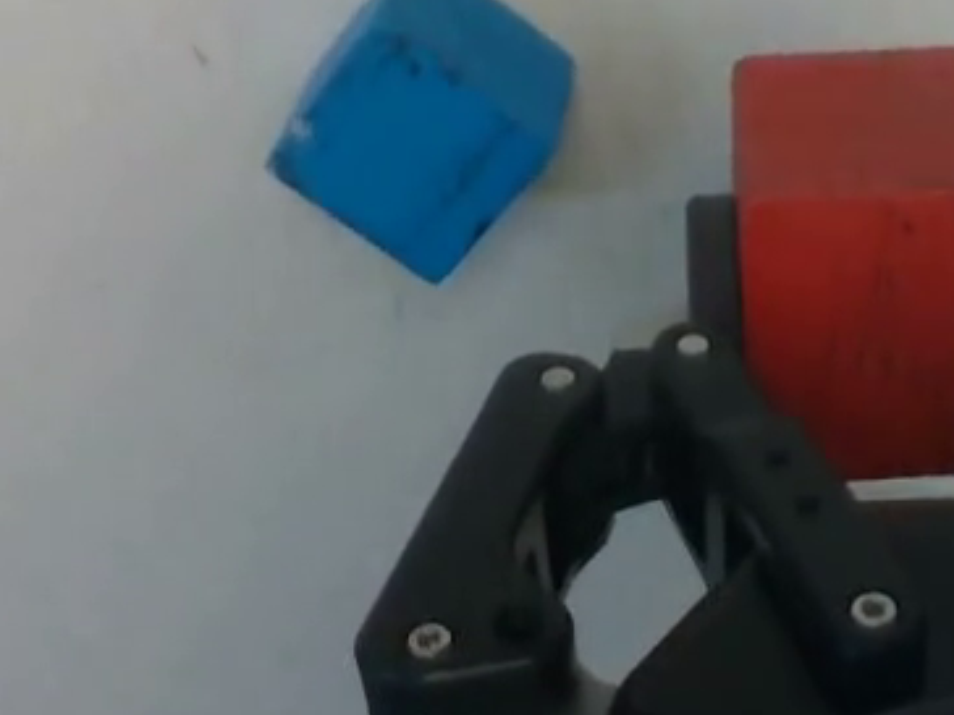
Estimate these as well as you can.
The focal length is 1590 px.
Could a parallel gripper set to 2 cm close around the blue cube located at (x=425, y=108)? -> no
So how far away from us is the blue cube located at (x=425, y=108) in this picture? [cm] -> approximately 36.0 cm
